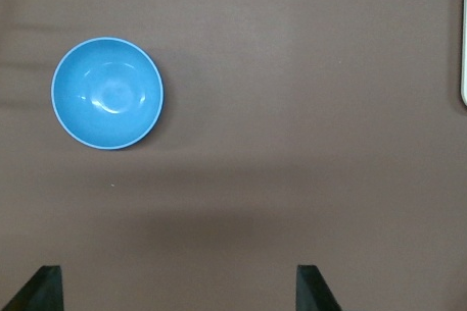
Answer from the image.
1. Tell me how wide the blue bowl near (x=107, y=89) is.
approx. 0.136 m
2. What's the camera's distance to the blue bowl near (x=107, y=89)?
approx. 0.515 m
